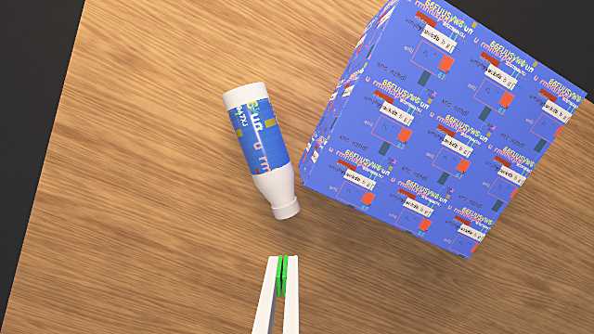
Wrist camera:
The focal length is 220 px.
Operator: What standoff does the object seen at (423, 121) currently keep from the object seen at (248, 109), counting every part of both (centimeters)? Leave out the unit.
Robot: 0.6
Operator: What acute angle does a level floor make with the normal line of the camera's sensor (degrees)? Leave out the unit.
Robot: 76
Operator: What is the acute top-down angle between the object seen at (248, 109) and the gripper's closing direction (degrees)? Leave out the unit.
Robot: 74
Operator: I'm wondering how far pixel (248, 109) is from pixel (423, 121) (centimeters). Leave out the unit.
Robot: 14.6
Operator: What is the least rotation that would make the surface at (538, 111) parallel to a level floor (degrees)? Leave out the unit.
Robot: 0
